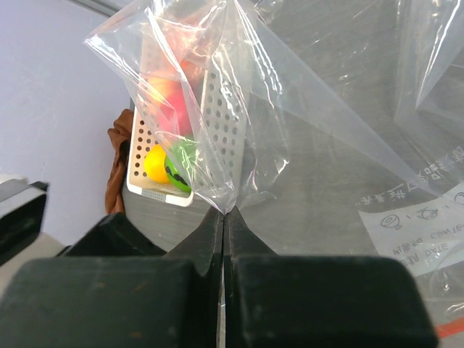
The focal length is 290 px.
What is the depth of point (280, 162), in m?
0.334
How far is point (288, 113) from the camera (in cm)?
33.0
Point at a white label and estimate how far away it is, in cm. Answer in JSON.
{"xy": [421, 235], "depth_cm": 23.9}
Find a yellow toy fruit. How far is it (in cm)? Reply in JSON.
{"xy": [154, 163], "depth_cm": 45.2}
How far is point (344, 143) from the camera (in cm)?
28.9
